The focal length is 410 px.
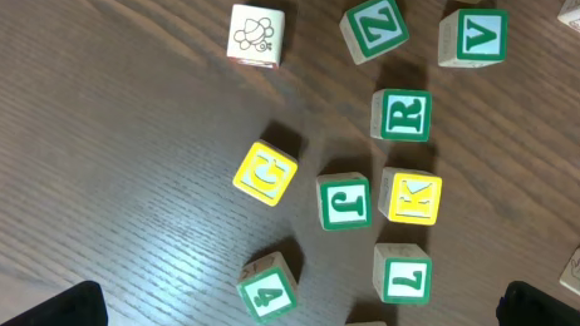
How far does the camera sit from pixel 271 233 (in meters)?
0.280

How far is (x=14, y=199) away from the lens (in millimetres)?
276

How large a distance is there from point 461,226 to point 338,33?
157mm

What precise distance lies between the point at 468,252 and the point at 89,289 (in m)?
0.258

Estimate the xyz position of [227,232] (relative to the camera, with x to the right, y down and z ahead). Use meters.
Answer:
(-0.042, 0.048, 0.280)

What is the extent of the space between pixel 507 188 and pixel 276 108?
168mm

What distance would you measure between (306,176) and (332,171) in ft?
0.057

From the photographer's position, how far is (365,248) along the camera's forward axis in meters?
0.281

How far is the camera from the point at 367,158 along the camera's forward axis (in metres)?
0.275

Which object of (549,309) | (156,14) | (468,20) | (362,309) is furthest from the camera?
(362,309)

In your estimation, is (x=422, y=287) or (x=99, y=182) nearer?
(x=422, y=287)

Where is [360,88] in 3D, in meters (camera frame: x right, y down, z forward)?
(0.047, -0.050, 0.270)

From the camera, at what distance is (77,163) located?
0.274 metres

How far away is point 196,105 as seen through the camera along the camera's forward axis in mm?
271

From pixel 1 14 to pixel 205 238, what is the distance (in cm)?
19.6

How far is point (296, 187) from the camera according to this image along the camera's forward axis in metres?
0.277

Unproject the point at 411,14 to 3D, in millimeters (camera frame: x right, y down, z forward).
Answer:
(80, -98, 266)

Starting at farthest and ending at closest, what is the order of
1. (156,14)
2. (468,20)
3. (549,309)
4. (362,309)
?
1. (362,309)
2. (156,14)
3. (468,20)
4. (549,309)

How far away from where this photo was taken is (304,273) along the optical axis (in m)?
0.283

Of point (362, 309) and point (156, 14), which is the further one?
point (362, 309)

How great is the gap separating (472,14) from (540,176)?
0.124 meters

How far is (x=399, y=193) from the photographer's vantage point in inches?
9.70
